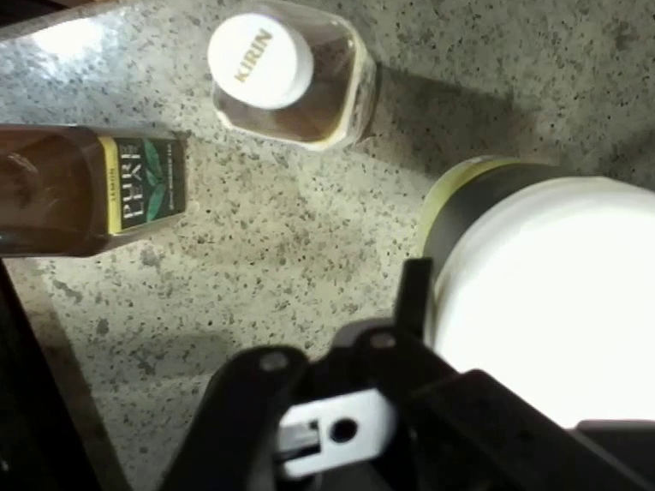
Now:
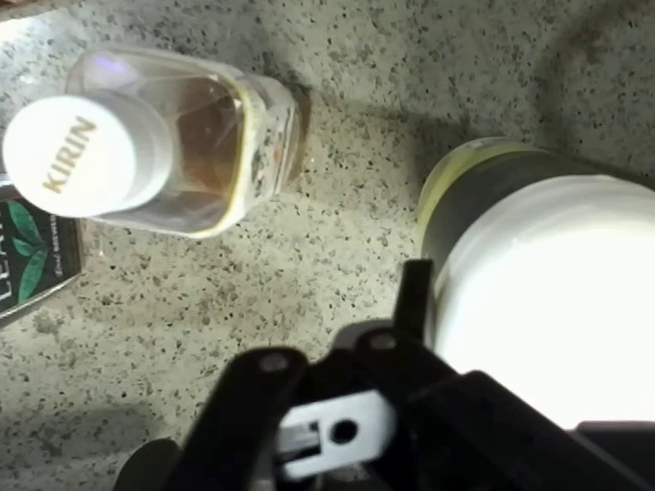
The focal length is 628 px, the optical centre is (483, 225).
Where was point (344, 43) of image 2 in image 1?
[410, 27]
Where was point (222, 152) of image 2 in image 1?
[338, 79]
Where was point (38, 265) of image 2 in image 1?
[160, 195]
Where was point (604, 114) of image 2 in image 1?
[630, 94]
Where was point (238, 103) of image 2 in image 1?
[351, 43]
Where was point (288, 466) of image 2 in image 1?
on the gripper
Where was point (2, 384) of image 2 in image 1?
[111, 308]
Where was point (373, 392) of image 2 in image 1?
on the gripper
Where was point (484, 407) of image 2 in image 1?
on the gripper
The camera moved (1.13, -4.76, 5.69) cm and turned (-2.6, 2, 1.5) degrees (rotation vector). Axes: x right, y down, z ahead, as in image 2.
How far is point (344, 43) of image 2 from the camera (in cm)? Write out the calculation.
In image 1: (410, 27)
Lens distortion: small
With the camera's turn undone = (410, 27) rotated by (2.6, -2, -1.5) degrees = (381, -4)
Parallax in y = -4 - 43 = -47 px
Pixels from centre = -4 - 225 = -229 px
Depth = (focal length * move down - pixels from centre * move ahead) / parallax = (628 * (-4.76) - (-229) * 5.69) / (-47) = (-2989.28 - (-1303.01)) / (-47) = -1686.27 / (-47) = 35.9 cm
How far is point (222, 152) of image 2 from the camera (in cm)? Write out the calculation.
In image 1: (338, 79)
Lens distortion: small
With the camera's turn undone = (338, 79) rotated by (2.6, -2, -1.5) degrees = (309, 51)
Parallax in y = 51 - 152 = -101 px
Pixels from centre = 51 - 225 = -174 px
Depth = (focal length * move down - pixels from centre * move ahead) / parallax = (628 * (-4.76) - (-174) * 5.69) / (-101) = (-2989.28 - (-990.06)) / (-101) = -1999.22 / (-101) = 19.8 cm
